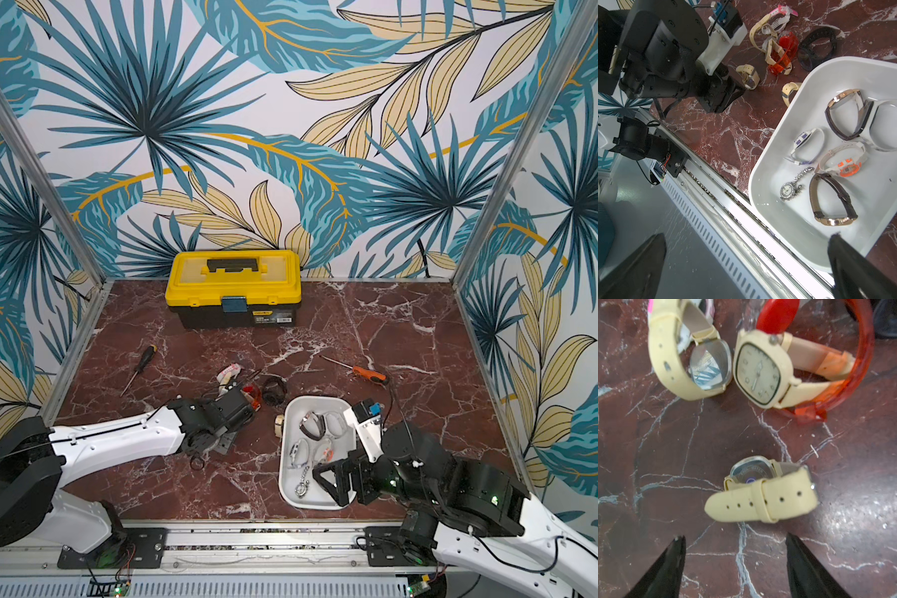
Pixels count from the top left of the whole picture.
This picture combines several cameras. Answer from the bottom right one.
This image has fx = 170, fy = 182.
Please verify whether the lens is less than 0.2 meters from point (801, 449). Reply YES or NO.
YES

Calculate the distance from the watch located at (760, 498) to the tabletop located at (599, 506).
0.195 meters

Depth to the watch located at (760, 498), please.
0.069 meters

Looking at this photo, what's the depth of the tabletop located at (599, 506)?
0.167 meters

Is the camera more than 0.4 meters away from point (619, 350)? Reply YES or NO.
NO

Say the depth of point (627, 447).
0.155 meters

